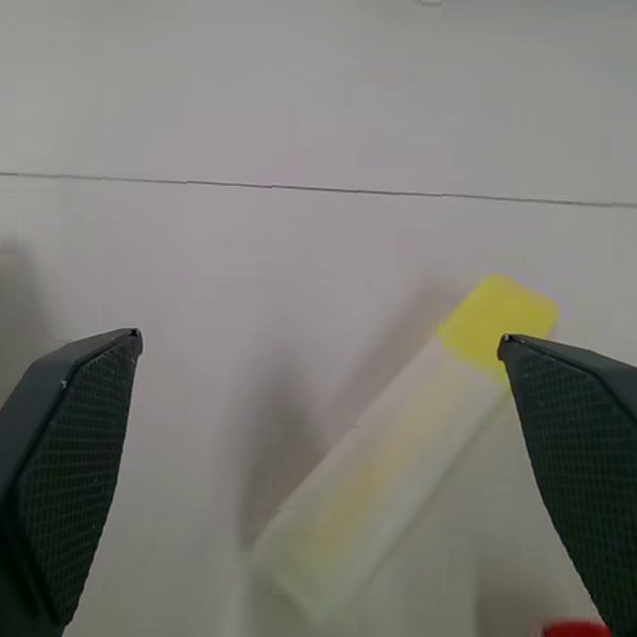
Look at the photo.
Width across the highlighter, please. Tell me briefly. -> roughly 2.8cm
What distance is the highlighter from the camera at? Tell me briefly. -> Roughly 14.6cm.
